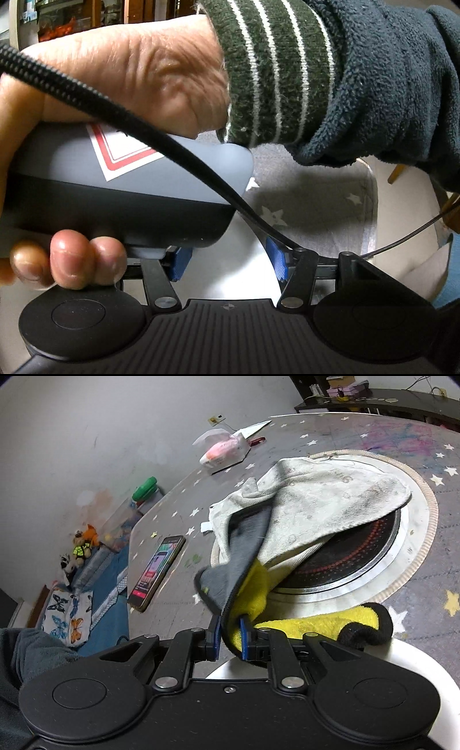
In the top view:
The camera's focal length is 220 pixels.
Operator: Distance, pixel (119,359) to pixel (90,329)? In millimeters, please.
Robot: ~13mm
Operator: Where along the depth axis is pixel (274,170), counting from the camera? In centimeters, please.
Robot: ~22.5cm
